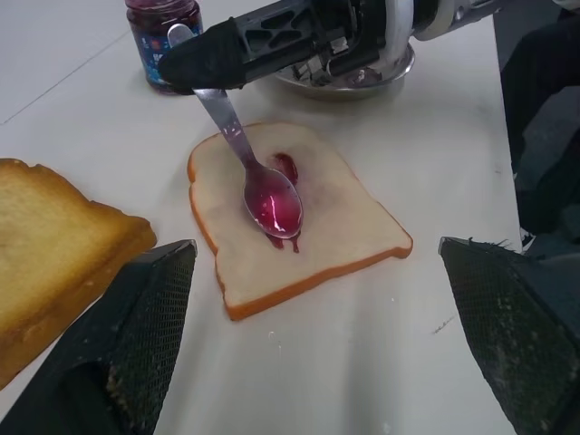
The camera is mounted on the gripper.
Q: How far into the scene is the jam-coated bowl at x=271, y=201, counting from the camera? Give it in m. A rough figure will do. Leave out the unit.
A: 0.20
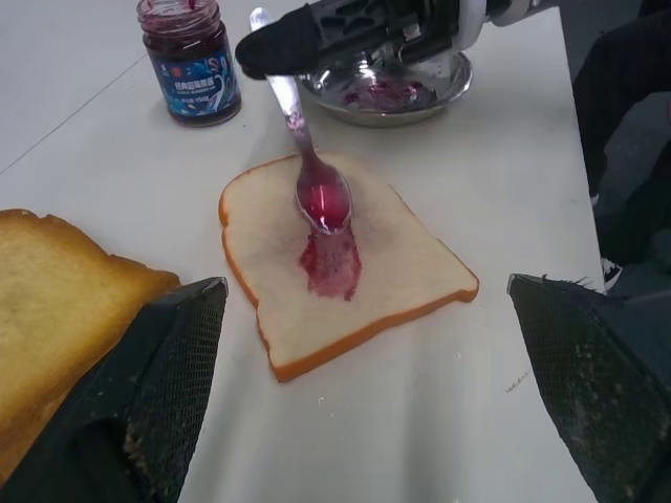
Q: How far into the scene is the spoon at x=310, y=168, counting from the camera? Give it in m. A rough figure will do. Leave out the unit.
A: 0.23
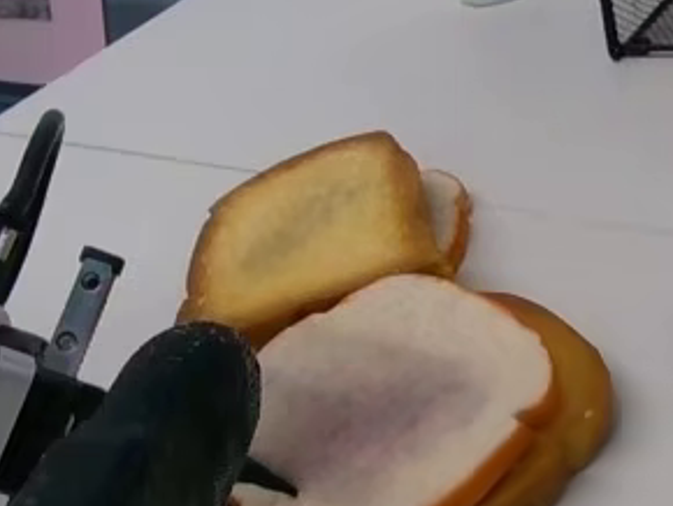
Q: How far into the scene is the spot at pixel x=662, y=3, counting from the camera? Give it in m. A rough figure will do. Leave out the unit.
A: 0.54
